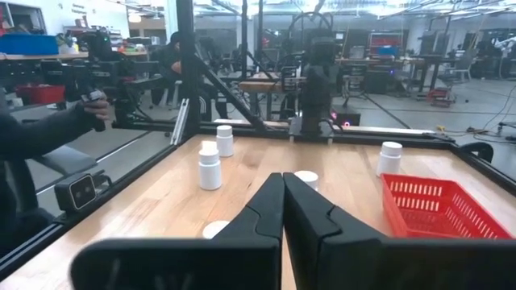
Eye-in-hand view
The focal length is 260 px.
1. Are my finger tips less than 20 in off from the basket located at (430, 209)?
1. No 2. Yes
2.
